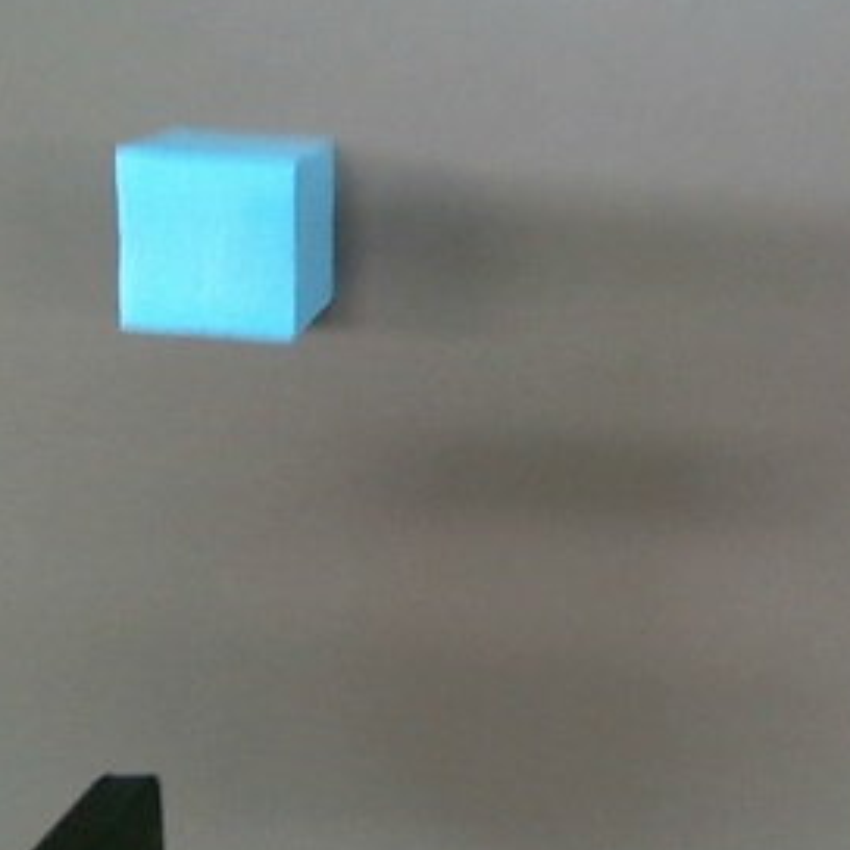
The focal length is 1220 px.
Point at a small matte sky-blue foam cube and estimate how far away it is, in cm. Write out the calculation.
Location: (226, 217)
Endpoints: (120, 235), (332, 235)
Size in the image = 332 − 120 = 212 px
Physical size ≈ 7.2 cm
Distance from the camera = focal length × physical size / size in the image = 1220 × 7.2 / 212 = 41.4 cm
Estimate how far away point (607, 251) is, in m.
0.466
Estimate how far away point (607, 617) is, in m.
0.512
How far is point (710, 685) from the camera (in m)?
0.521
